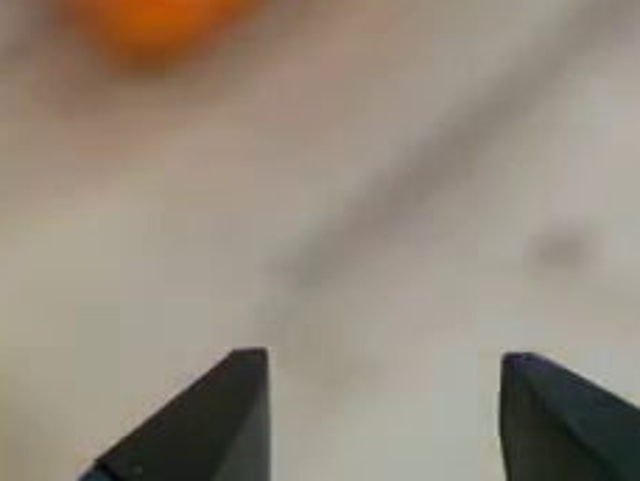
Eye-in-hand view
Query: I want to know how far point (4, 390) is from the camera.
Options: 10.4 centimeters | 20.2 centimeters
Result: 20.2 centimeters
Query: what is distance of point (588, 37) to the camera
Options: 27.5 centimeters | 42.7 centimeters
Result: 27.5 centimeters
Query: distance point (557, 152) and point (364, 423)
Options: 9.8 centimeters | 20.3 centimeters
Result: 9.8 centimeters
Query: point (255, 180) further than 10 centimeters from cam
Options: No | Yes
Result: Yes
